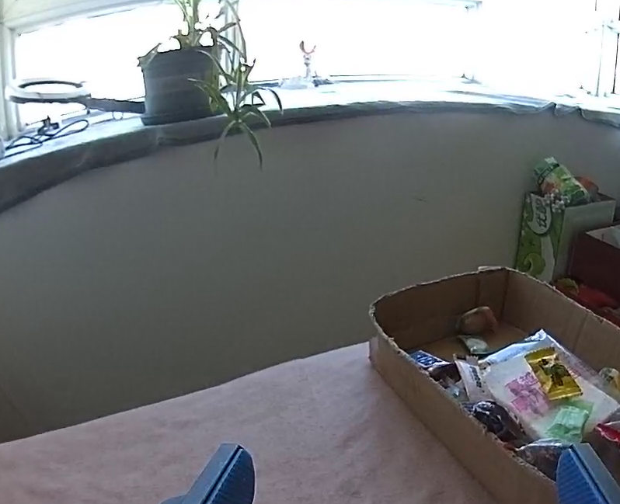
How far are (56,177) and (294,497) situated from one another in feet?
1.945

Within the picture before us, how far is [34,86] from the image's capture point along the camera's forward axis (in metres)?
1.092

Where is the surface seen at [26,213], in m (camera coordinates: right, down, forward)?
(-0.443, -0.074, 0.648)

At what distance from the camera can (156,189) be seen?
2.336 ft

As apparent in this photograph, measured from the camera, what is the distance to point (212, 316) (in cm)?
81.1

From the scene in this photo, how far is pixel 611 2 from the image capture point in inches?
65.58

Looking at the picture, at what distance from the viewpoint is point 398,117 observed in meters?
0.809

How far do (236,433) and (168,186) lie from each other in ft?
1.523

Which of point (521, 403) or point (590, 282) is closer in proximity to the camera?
point (521, 403)

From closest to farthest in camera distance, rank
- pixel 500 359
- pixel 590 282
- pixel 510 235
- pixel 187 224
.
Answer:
1. pixel 500 359
2. pixel 187 224
3. pixel 590 282
4. pixel 510 235

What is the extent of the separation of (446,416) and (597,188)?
99.7 centimetres

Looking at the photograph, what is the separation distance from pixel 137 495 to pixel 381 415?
199mm

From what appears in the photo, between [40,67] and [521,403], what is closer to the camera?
[521,403]

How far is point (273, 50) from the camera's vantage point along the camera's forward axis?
1420mm

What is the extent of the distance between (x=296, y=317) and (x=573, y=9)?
6.033ft

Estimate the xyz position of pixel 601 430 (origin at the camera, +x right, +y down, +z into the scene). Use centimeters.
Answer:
(18.9, 11.5, 25.5)

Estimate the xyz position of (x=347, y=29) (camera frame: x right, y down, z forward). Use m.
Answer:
(0.093, -0.743, 1.465)

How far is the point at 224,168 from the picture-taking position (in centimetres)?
73.8

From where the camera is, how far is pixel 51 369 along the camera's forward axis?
730mm

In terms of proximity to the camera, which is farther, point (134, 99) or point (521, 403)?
point (134, 99)

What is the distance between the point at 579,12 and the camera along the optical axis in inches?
66.31

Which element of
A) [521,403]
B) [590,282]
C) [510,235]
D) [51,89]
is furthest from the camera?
[51,89]

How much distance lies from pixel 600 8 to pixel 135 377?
2.267m
